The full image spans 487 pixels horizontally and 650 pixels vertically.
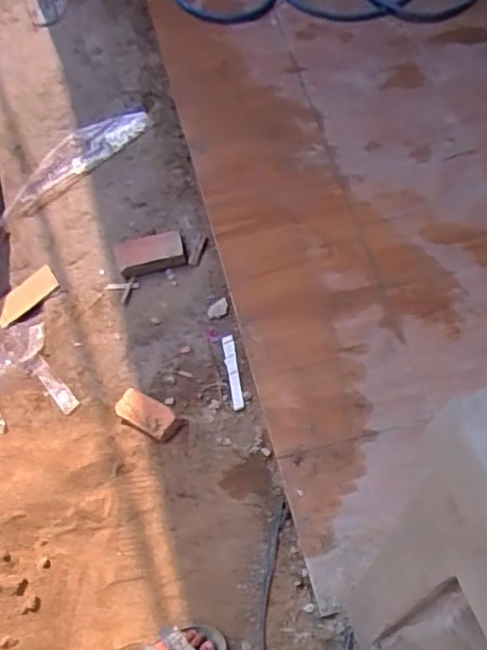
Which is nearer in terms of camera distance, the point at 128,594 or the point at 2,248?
the point at 128,594

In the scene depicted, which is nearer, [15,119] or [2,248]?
[2,248]

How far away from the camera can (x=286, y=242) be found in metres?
1.59

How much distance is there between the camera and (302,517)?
121.2 cm

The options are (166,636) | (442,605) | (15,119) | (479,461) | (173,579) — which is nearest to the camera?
(479,461)

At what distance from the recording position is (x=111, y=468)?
1322 mm

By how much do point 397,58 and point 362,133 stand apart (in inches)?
8.96

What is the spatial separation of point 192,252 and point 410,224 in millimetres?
552

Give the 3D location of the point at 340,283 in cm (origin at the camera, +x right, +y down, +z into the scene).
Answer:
(24.5, -8.1, 153.4)

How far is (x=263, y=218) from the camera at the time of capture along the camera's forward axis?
161.1cm

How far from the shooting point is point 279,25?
187.6 centimetres

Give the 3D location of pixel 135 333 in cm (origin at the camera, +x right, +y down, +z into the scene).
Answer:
(-26.2, 4.5, 154.7)

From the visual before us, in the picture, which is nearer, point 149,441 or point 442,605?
point 442,605

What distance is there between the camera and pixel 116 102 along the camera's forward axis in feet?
6.06

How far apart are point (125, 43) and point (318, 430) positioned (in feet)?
4.10

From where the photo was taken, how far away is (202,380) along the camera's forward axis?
1458 millimetres

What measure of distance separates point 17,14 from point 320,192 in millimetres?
1049

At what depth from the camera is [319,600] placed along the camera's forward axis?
1.10 m

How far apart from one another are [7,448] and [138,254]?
0.58 meters

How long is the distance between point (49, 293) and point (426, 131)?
42.39 inches

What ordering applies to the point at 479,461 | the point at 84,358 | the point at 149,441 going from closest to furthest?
1. the point at 479,461
2. the point at 149,441
3. the point at 84,358

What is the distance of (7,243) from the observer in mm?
1792

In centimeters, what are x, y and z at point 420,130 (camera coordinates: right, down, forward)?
(47.5, -47.9, 171.4)
